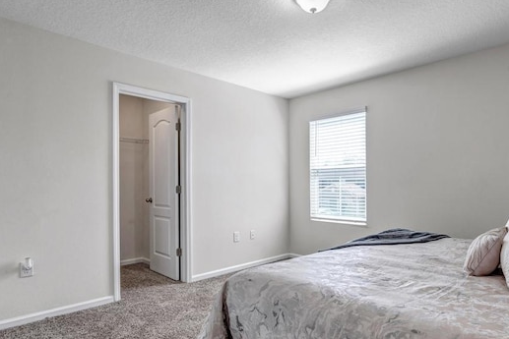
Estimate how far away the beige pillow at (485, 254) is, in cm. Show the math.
Endpoints: (490, 229), (479, 276)
Actual span ≈ 24.6 cm
Apparent span = √((490 - 479)² + (276 - 229)²) = 48 px
Focal length ≈ 330 px
Depth = focal length × actual span / apparent span = 330 × 24.6 / 48 = 169.1 cm
